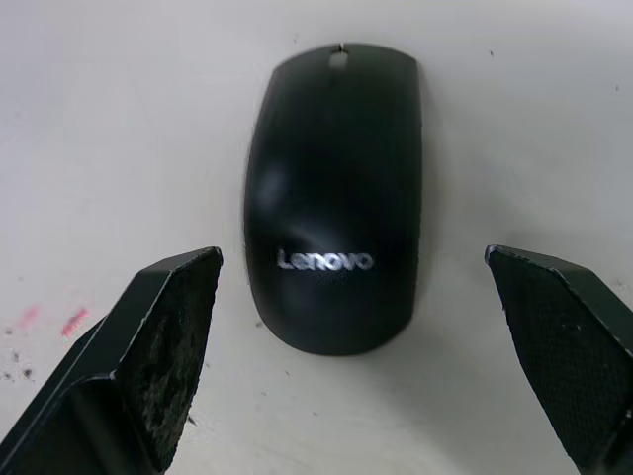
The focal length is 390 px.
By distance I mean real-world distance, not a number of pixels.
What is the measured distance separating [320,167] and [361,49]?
58 mm

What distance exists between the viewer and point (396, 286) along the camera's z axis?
0.107 meters

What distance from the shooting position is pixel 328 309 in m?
0.107

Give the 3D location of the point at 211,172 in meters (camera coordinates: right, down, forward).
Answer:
(-0.039, -0.024, 0.145)

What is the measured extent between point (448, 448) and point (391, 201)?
6.8 centimetres

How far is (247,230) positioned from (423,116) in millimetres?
76

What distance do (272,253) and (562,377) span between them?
0.073 m

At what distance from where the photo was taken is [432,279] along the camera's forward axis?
0.120 metres

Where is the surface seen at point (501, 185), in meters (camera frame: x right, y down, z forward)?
(0.060, -0.017, 0.126)

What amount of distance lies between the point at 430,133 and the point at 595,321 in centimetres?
9.1

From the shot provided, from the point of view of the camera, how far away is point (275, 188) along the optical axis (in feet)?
0.374

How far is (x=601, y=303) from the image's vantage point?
64mm

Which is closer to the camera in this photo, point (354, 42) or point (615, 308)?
point (615, 308)

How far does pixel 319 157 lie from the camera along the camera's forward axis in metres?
0.114

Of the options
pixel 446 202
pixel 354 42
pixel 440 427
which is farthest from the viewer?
pixel 354 42

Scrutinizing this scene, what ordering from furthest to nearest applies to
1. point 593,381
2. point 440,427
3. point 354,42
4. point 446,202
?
point 354,42
point 446,202
point 440,427
point 593,381

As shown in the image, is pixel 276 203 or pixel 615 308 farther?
pixel 276 203

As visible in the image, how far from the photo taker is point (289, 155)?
0.117 m

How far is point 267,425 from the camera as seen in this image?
0.114m

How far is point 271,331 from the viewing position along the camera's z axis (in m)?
0.120

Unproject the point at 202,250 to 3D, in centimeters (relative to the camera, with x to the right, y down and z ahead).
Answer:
(-2.9, 0.4, 9.9)

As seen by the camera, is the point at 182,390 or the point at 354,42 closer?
the point at 182,390

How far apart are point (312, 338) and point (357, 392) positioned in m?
0.022
